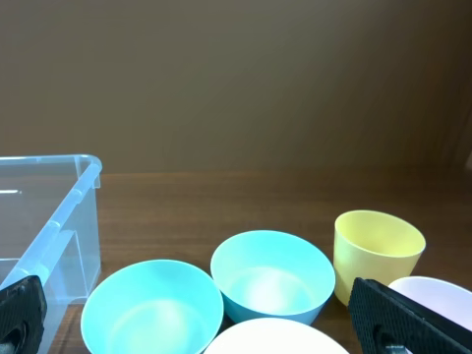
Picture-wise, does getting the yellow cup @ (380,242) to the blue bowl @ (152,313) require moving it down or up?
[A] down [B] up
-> A
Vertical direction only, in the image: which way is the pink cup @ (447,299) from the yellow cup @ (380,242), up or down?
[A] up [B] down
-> B
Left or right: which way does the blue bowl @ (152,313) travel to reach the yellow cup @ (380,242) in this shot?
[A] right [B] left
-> A
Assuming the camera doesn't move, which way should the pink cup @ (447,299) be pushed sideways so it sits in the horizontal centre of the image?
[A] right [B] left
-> B
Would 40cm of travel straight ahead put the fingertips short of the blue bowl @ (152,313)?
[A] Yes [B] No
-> B
